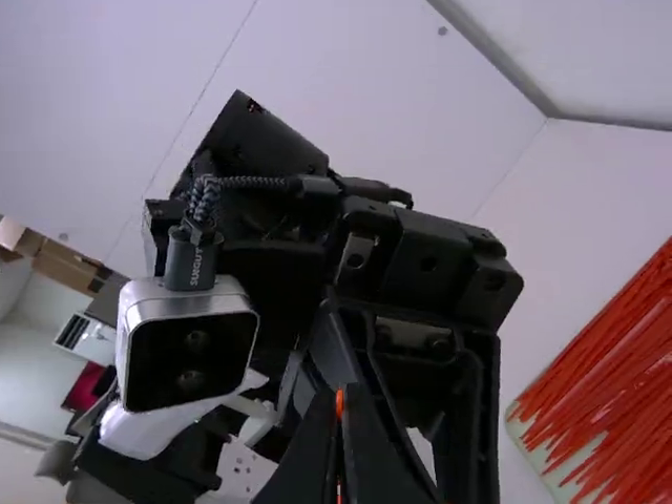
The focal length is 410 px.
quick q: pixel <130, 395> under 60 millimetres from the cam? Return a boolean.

false

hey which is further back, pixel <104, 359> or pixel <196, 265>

pixel <104, 359>

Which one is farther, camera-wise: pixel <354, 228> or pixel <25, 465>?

pixel <25, 465>

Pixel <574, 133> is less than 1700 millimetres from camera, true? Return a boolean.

true

